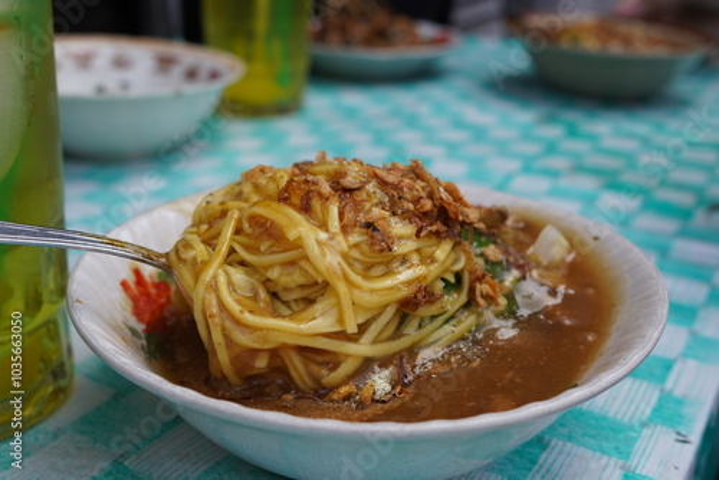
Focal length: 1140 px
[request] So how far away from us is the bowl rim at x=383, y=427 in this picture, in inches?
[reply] 14.0
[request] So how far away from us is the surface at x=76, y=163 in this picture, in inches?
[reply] 29.0
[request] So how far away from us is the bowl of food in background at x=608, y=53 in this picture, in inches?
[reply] 35.0
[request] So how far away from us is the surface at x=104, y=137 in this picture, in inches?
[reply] 27.8
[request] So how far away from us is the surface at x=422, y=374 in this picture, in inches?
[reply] 16.5
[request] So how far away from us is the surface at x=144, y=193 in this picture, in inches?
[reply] 26.8
